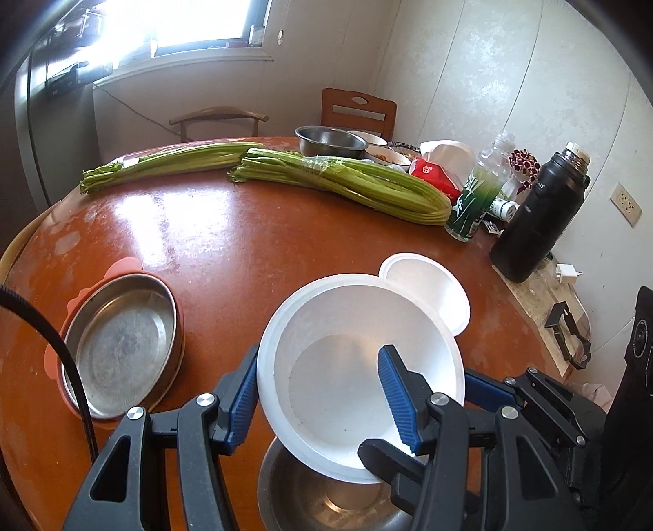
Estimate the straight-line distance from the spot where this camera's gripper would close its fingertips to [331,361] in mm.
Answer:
19

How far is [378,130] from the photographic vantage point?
1100 millimetres

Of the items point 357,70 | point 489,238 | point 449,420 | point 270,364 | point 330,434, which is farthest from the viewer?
point 357,70

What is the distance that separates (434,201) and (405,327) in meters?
0.335

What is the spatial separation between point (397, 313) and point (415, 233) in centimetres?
30.2

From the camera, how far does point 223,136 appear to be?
1038mm

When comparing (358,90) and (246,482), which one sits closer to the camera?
(246,482)

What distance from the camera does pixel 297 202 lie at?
39.2 cm

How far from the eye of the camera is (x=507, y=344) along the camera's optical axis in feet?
0.934

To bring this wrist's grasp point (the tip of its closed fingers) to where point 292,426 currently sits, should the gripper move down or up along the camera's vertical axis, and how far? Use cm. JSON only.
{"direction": "down", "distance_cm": 2.3}

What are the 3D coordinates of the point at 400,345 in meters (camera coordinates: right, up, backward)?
(0.048, -0.038, -0.150)

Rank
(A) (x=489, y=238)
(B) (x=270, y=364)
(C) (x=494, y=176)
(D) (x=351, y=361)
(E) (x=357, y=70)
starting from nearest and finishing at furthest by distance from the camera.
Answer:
(B) (x=270, y=364) < (D) (x=351, y=361) < (C) (x=494, y=176) < (A) (x=489, y=238) < (E) (x=357, y=70)

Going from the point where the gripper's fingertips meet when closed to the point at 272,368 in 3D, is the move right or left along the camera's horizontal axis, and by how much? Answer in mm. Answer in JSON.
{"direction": "left", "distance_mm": 22}

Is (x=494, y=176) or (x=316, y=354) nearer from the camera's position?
(x=316, y=354)

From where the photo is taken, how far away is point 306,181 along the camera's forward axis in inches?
16.41

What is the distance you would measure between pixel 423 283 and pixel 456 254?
16.5 centimetres

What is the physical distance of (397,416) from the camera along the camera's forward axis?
84 millimetres

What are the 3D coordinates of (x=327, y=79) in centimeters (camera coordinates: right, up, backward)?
(2.0, 111.1, -101.1)

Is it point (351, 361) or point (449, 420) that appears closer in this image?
point (449, 420)

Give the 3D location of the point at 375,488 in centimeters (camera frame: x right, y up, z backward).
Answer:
(4.3, -17.0, -15.5)

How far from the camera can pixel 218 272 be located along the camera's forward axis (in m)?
0.270

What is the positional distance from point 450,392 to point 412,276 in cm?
18.8

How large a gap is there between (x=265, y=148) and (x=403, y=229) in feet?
1.003

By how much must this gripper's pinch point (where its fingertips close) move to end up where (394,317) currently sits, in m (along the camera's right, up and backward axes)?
(0.043, 0.015, -0.017)

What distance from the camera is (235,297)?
254 millimetres

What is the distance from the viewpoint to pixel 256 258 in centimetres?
29.6
